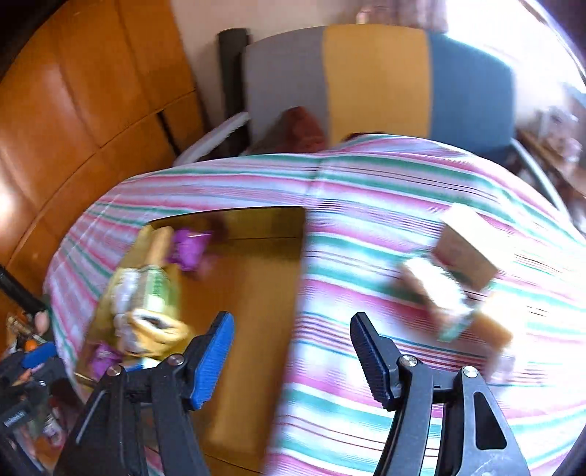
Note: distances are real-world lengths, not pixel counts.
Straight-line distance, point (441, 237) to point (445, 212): 73 mm.
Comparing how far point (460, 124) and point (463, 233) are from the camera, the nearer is point (463, 233).
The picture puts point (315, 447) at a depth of 141 mm.
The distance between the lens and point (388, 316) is 211 mm.
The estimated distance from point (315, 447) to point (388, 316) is 147 mm.
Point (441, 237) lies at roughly 235 mm from the camera.
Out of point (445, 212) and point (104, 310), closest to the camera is point (104, 310).
